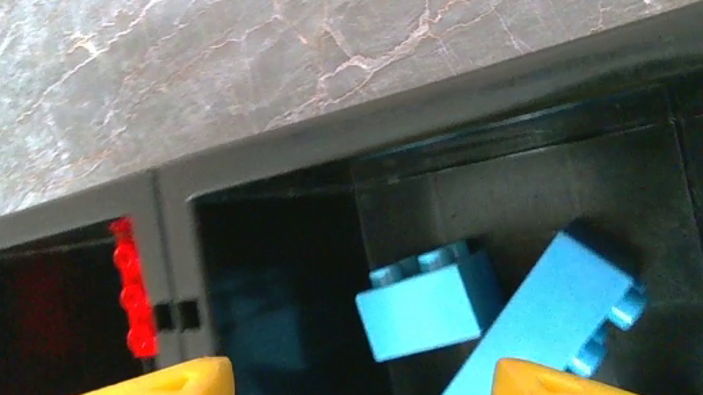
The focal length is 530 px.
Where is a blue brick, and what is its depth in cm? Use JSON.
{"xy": [436, 299], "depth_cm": 13.9}
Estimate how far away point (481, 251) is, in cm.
16.0
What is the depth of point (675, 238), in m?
0.140
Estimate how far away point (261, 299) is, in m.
0.131
